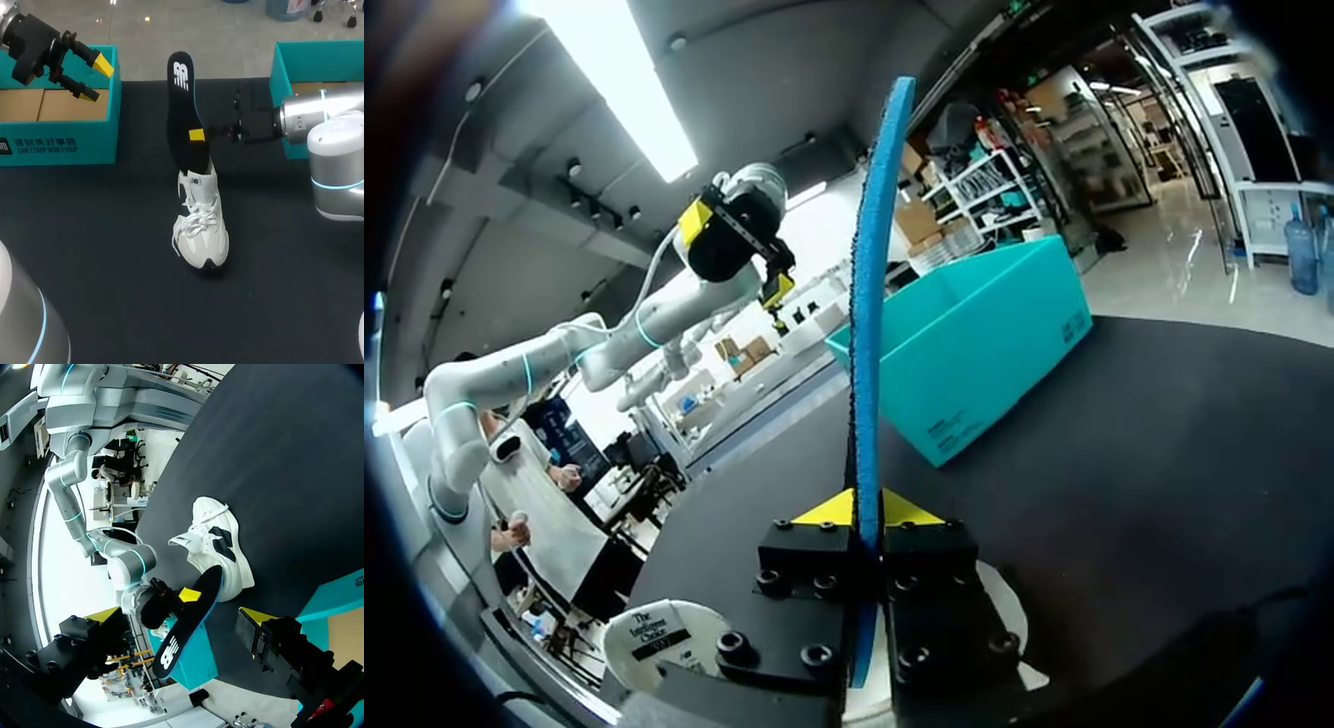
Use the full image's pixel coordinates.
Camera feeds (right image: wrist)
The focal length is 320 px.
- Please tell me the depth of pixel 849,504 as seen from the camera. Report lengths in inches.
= 3.9
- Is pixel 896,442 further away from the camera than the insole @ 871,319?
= yes
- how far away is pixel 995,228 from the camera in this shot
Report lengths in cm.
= 335.0
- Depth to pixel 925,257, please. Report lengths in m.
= 2.533
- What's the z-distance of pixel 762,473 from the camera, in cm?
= 61.2
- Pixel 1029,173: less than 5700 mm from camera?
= yes
